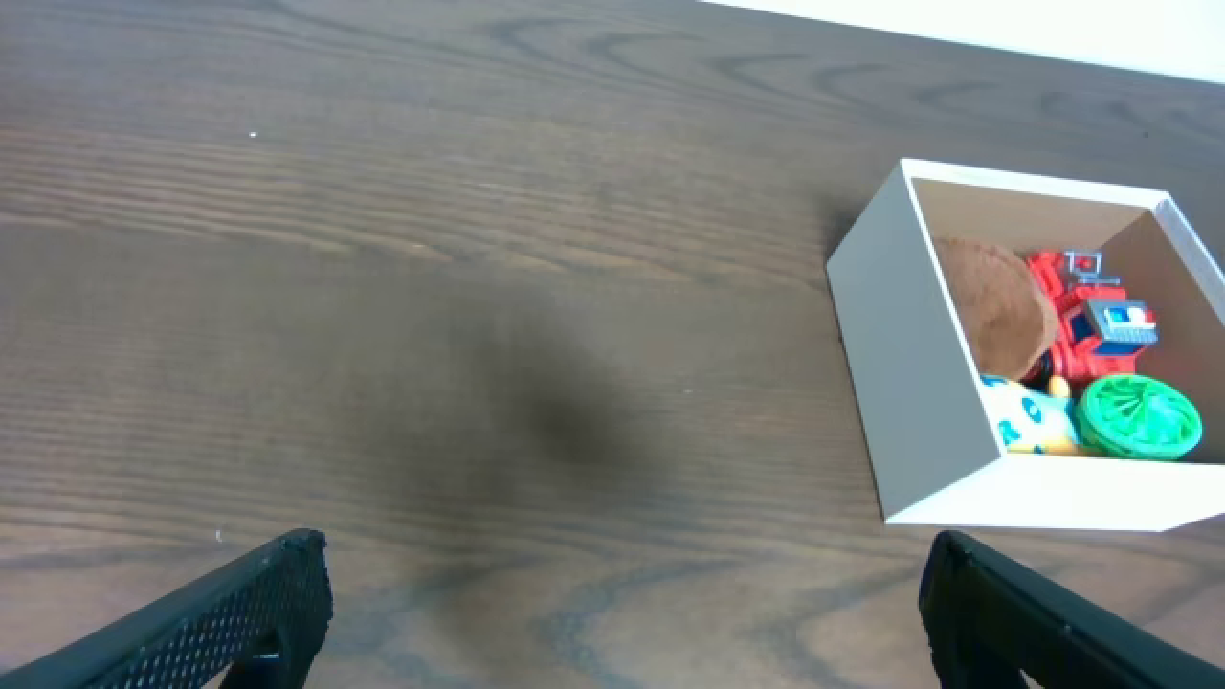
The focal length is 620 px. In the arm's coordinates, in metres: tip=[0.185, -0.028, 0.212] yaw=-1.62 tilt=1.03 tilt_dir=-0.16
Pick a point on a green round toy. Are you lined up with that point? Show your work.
Green round toy: pixel (1137, 418)
Where the gripper would land if lowered vertically: (528, 679)
Gap right in the image ≈ 0.310 m
Gap up in the image ≈ 0.122 m
Image right, in the arm's axes = (cos(yaw), sin(yaw)) = (cos(-1.62), sin(-1.62)) = (-0.049, -0.999)
Image up, in the arm's axes = (-sin(yaw), cos(yaw)) = (0.999, -0.049)
Move = gap right × image right + gap up × image up = 0.310 × (-0.049, -0.999) + 0.122 × (0.999, -0.049) = (0.107, -0.316) m
Goal = tip + move = (0.185, -0.028) + (0.107, -0.316) = (0.292, -0.344) m
Distance to move = √(0.107² + (-0.316)²) = 0.334 m
Lined up (within 0.02 m)? 0.334 ≥ 0.02, so no
